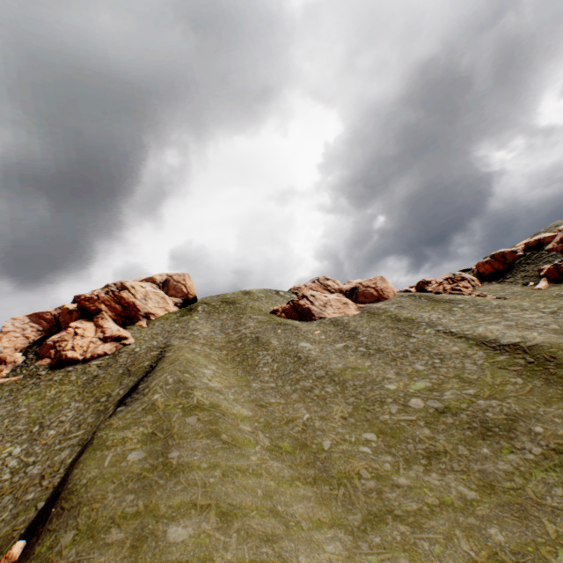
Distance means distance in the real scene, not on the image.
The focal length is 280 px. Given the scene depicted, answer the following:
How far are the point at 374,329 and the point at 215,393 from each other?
25478 mm

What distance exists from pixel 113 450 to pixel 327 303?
43694 millimetres

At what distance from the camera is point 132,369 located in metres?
41.7

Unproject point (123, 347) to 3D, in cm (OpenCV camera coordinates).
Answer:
(-2852, 1200, 5084)

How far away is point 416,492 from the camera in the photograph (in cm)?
1681

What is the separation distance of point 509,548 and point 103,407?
38231 millimetres

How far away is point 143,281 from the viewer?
70.0m

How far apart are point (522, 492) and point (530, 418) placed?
20.8 ft

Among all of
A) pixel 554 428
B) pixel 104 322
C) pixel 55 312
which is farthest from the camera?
pixel 55 312

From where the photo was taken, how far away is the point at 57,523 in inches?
610

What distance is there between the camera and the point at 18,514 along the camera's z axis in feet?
71.1

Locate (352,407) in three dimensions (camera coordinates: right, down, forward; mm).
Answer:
(6513, 11610, 25891)

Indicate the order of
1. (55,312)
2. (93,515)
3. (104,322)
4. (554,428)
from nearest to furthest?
(93,515)
(554,428)
(104,322)
(55,312)

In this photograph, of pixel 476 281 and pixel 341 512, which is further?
pixel 476 281

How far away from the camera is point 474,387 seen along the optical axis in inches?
968

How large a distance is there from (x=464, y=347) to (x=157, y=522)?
31.5 meters

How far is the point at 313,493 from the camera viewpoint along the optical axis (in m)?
17.4

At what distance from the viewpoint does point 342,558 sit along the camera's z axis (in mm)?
13242

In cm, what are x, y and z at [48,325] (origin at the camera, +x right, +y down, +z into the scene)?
(-4758, 890, 5756)

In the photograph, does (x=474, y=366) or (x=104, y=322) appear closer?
(x=474, y=366)

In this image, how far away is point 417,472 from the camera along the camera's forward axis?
59.5 ft

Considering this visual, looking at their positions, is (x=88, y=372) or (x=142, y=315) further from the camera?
(x=142, y=315)

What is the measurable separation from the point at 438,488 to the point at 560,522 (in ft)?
17.3
